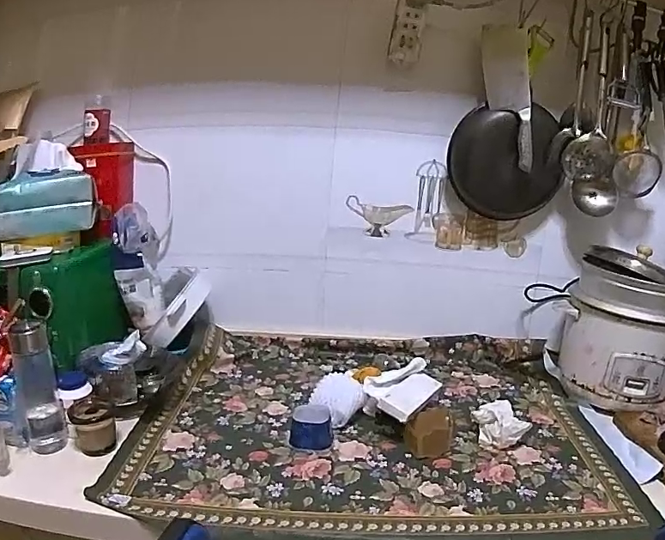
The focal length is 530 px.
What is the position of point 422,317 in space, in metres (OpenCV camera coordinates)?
(0.187, 0.097, 1.083)

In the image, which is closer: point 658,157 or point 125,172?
point 658,157

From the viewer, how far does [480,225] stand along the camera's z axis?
103.3cm

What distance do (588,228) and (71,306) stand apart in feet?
3.28

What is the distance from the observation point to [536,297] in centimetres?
105.2

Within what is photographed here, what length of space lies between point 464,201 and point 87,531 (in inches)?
33.31

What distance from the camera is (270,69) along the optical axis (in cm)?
99.3

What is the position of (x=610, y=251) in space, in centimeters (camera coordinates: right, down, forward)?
(49.0, -4.9, 85.0)

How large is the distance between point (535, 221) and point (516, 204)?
8.4cm

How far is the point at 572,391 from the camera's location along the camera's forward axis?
896 mm

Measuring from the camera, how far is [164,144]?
1.04 meters

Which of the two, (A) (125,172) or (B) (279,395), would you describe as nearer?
(B) (279,395)

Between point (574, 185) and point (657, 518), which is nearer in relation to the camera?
point (657, 518)

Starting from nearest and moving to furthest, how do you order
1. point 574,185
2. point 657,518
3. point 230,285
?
point 657,518 → point 574,185 → point 230,285

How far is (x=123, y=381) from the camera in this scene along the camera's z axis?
779 mm

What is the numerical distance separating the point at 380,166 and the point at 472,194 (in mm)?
186

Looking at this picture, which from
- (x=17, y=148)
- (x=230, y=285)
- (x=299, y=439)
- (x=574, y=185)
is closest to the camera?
(x=299, y=439)

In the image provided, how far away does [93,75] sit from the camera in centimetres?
100.9

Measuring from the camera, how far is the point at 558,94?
0.93 m

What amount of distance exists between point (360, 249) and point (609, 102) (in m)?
0.57

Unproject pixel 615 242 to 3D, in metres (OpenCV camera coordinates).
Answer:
(0.597, -0.079, 1.015)

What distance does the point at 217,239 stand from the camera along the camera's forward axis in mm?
1076

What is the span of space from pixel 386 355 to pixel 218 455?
471 mm
